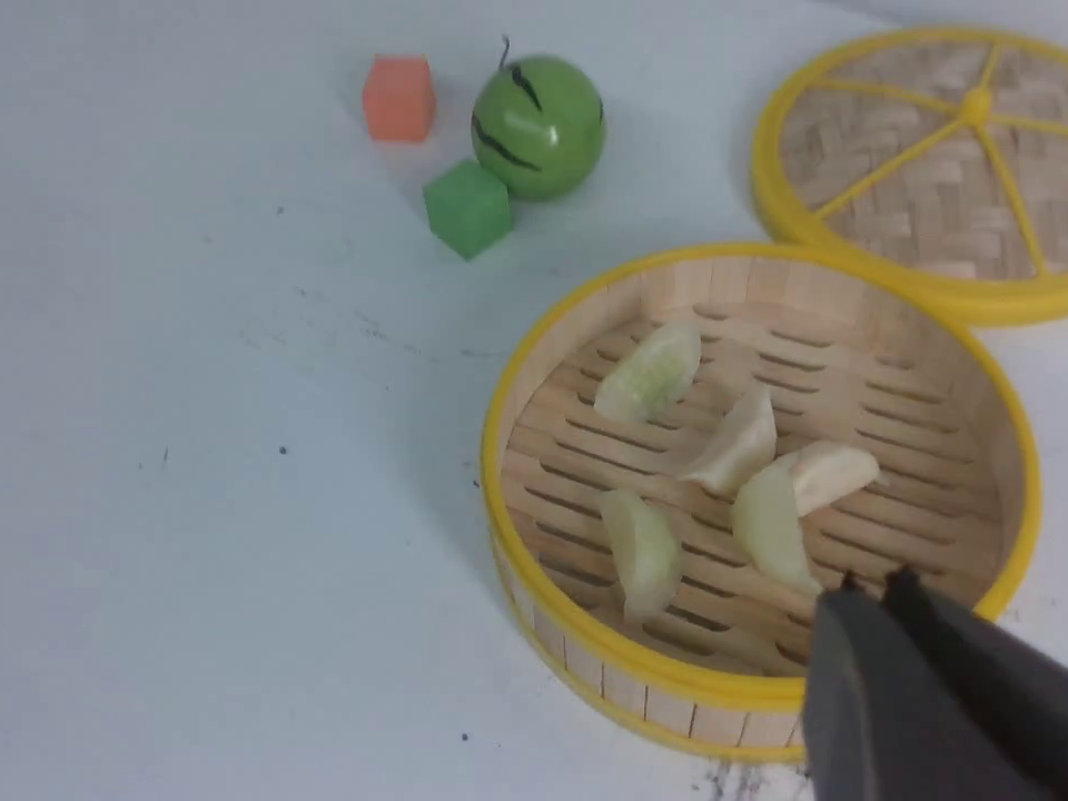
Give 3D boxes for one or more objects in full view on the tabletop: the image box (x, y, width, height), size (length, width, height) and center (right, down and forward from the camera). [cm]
green block: [423, 159, 90, 101]; [3.8, 3.7, 3.6]; [-3.8, -10.6, 57.7] cm

